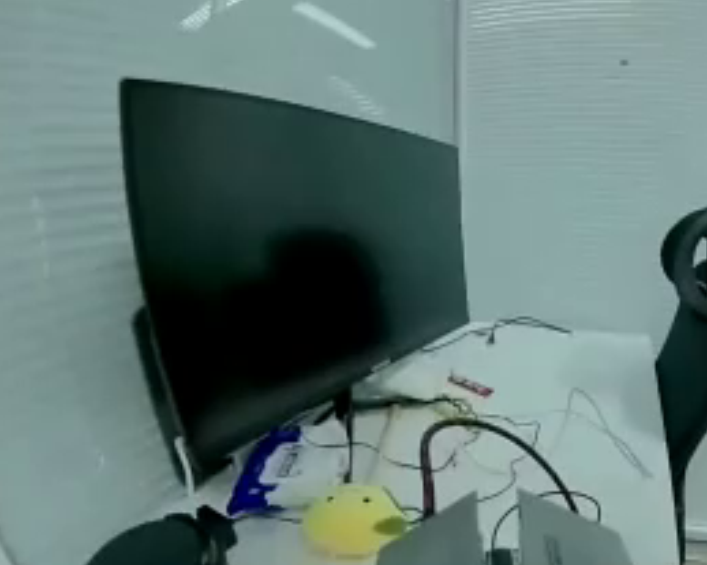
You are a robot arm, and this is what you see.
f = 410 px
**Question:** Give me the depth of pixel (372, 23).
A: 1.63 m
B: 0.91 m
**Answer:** B

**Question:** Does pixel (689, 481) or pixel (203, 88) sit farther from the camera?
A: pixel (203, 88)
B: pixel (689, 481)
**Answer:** B

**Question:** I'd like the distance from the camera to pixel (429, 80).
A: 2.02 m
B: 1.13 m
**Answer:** B

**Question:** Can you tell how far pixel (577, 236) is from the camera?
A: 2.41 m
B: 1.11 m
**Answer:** B

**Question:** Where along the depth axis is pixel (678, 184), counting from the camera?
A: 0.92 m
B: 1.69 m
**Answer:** A

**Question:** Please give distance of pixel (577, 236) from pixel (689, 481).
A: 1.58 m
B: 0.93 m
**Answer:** B

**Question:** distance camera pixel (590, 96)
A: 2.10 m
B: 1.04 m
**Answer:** B

